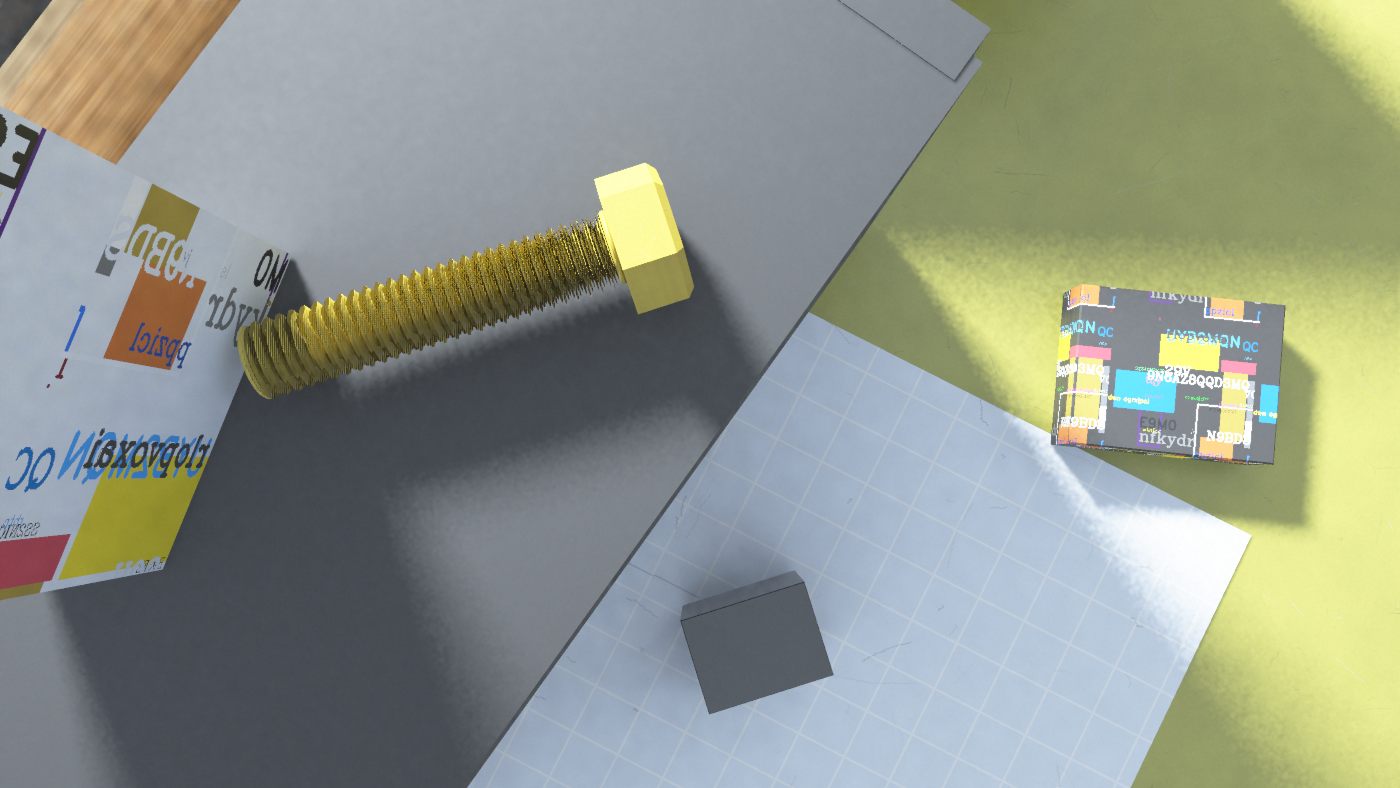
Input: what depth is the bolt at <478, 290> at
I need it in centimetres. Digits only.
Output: 28.9
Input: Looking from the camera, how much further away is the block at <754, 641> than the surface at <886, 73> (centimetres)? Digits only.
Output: 17.2
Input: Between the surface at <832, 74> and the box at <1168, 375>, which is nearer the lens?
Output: surface at <832, 74>
